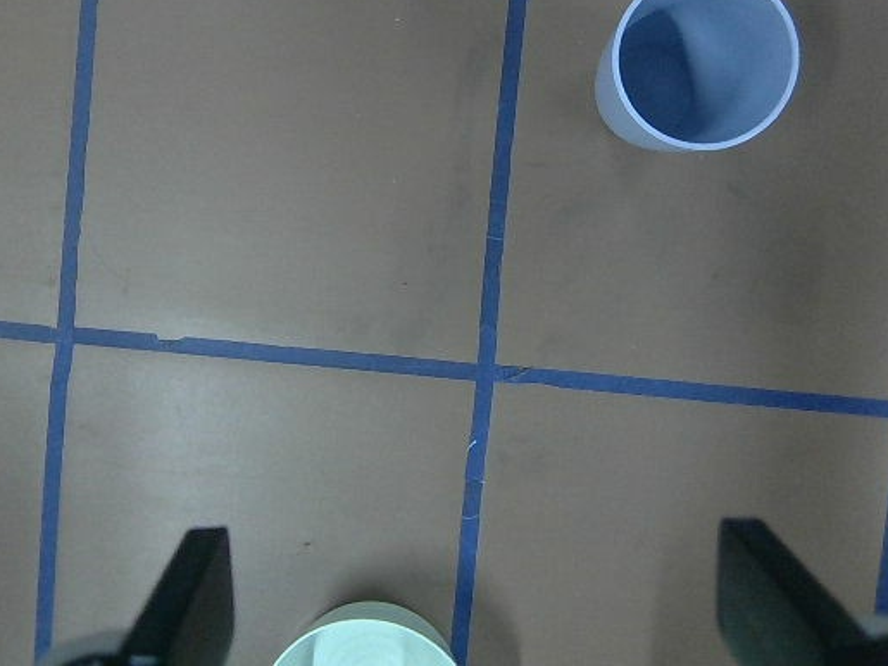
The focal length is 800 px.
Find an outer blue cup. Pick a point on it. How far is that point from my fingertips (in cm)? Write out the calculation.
Where the fingertips would meet: at (471, 546), depth ≈ 16.0 cm
Outer blue cup: at (700, 57), depth ≈ 42.2 cm
Ahead = object depth - fingertip depth = 42.2 - 16.0 = 26.2 cm
Right of the fingertips ≈ 13.9 cm
Down from the fingertips ≈ -16.0 cm
Total distance = sqrt(ahead^2 + right^2 + down^2) = sqrt(26.2^2 + 13.9^2 + (-16.0)^2) = 33.7 cm
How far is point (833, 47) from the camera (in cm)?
43.8
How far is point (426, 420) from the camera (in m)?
0.457
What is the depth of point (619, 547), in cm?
45.5
